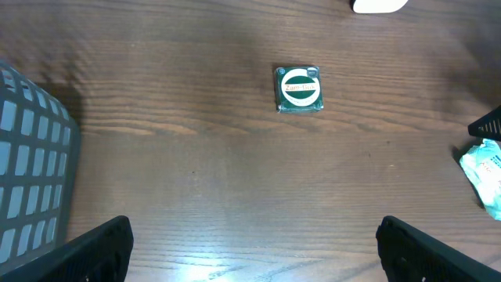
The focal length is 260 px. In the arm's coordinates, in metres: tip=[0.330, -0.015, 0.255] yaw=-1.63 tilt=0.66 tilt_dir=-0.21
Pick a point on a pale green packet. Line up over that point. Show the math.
Pale green packet: at (481, 160)
Going straight down, the gripper lands at: (230, 202)
Offset right in the image ≈ 0.360 m
Offset up in the image ≈ 0.059 m
Image right, in the arm's axes = (cos(yaw), sin(yaw)) = (cos(-1.63), sin(-1.63)) = (-0.059, -0.998)
Image up, in the arm's axes = (-sin(yaw), cos(yaw)) = (0.998, -0.059)
Move = offset right × image right + offset up × image up = 0.360 × (-0.059, -0.998) + 0.059 × (0.998, -0.059) = (0.038, -0.363) m
New position = tip + move = (0.330, -0.015) + (0.038, -0.363) = (0.368, -0.378) m
Distance to move = √(0.038² + (-0.363)²) = 0.365 m
Lined up before the move (within 0.02 m)? 0.365 ≥ 0.02, so no
